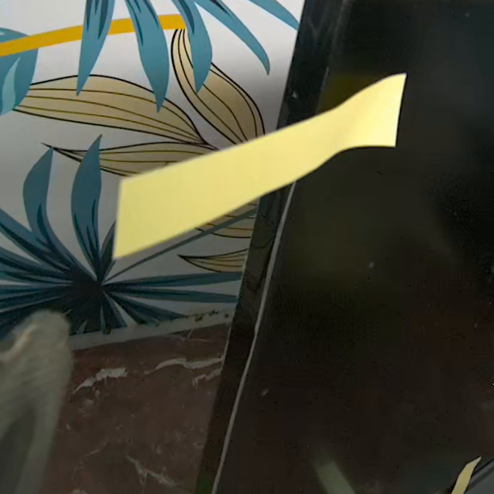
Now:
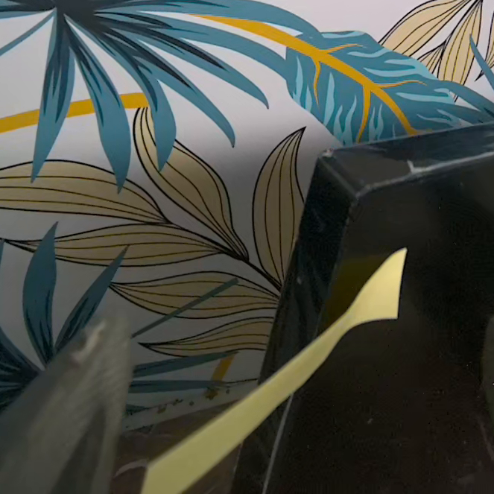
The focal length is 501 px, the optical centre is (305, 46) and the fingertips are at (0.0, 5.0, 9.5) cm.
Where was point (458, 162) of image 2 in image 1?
out of view
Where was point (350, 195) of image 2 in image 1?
out of view
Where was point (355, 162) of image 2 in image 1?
out of view
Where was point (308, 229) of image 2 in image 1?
[302, 39]
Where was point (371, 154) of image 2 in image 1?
out of view
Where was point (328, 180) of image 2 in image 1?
out of view
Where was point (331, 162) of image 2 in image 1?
out of view
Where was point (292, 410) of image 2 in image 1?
[286, 249]
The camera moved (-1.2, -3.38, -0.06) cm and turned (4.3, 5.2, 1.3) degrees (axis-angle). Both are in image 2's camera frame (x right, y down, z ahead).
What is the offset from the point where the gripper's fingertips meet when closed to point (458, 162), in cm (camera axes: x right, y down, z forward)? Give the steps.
Same point in image 1: out of view, so can't triangulate
Depth ≈ 13.3 cm
Right of the camera ≈ 4.1 cm
Down from the camera ≈ 2.9 cm
From the fingertips = (right, down, depth) - fingertips = (4.1, 2.9, 13.3) - (0.0, 5.0, 9.5) = (4.1, -2.1, 3.8) cm
Between the fingers? no
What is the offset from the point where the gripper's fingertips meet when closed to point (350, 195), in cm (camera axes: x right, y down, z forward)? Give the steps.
Same point in image 1: out of view, so can't triangulate
Depth ≈ 11.1 cm
Right of the camera ≈ 1.0 cm
Down from the camera ≈ 3.1 cm
From the fingertips = (right, down, depth) - fingertips = (1.0, 3.1, 11.1) - (0.0, 5.0, 9.5) = (1.0, -1.9, 1.6) cm
Between the fingers? no
